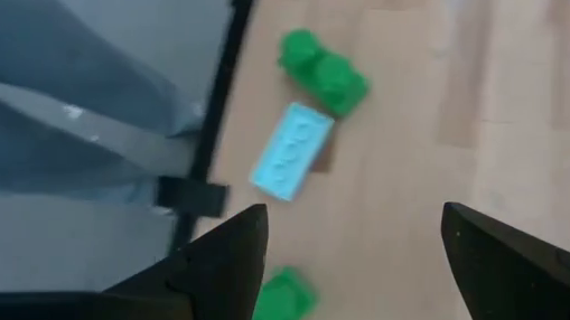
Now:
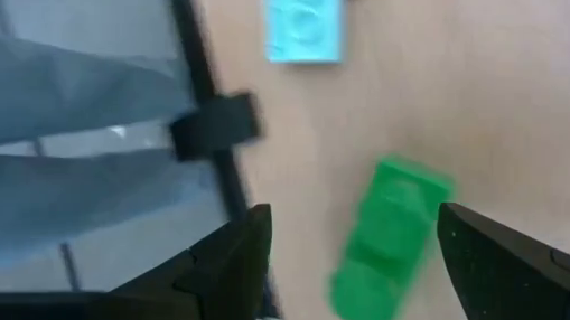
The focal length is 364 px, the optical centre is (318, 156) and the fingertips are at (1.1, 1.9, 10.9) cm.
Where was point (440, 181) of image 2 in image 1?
[308, 296]
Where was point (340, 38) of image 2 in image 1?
[295, 188]
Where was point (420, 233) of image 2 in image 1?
out of view
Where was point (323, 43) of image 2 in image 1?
[285, 185]
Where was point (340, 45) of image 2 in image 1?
[294, 192]
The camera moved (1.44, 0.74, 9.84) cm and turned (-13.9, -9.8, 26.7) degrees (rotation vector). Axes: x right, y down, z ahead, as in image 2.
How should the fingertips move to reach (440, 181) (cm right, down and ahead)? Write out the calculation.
Same point in image 1: (308, 296)
Lens distortion: small
Without the rotation = (308, 296) rotated by (13.9, 9.8, -26.7) degrees = (410, 182)
Shift in x = 410 - 440 = -30 px
Pixels from centre = 410 - 318 = 92 px
Depth = (focal length · move right - pixels from centre · move ahead) / shift = (364 · 1.44 - 92 · 9.84) / (-30) = (524.16 - 905.28) / (-30) = -381.12 / (-30) = 12.7 cm
Right of the camera = (x - centre x) · depth / focal length = (440 - 318) · 12.7 / 364 = 4.3 cm
Down from the camera = (y - centre y) · depth / focal length = (181 - 156) · 12.7 / 364 = 0.9 cm
From the fingertips = (right, down, depth) - fingertips = (4.3, 0.9, 12.7) - (1.1, 1.9, 10.9) = (3.2, -1.0, 1.8) cm
Between the fingers? no
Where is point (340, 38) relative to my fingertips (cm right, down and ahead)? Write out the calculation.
Same point in image 1: (295, 188)
Lens distortion: small
Without the rotation = (295, 188) rotated by (13.9, 9.8, -26.7) degrees = (352, 95)
Shift in y = 95 - 38 = 57 px
Pixels from centre = 95 - 156 = -61 px
Depth = (focal length · move down - pixels from centre · move ahead) / shift = (364 · 0.74 - (-61) · 9.84) / 57 = (269.36 - (-600.24)) / 57 = 869.6 / 57 = 15.3 cm
Right of the camera = (x - centre x) · depth / focal length = (340 - 318) · 15.3 / 364 = 0.9 cm
Down from the camera = (y - centre y) · depth / focal length = (38 - 156) · 15.3 / 364 = -5.0 cm
From the fingertips = (right, down, depth) - fingertips = (0.9, -5.0, 15.3) - (1.1, 1.9, 10.9) = (-0.2, -6.9, 4.4) cm
Between the fingers? no
